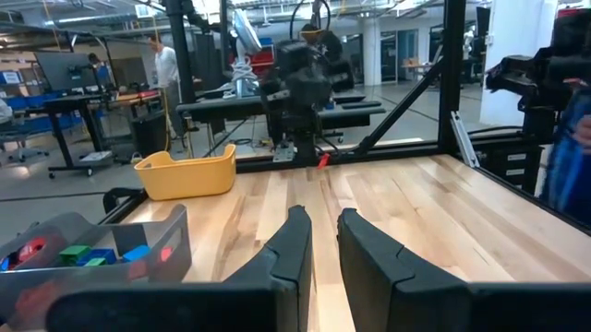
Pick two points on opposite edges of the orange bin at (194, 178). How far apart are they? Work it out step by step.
Real size ~ 19.5 cm
Edges: (140, 177), (236, 168)
Size in pixels = sqrt((236 - 140)**2 + (177 - 168)**2) = 96 px
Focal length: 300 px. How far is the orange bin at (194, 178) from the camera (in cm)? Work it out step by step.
Distance = focal length * real size / size in pixels = 300 * 19.5 / 96 = 60.9 cm
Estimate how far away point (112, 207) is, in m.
0.627
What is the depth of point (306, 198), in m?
0.586
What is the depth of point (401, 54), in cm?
485.7
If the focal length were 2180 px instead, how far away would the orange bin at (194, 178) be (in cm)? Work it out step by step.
Distance = focal length * real size / size in pixels = 2180 * 19.5 / 96 = 442.8 cm
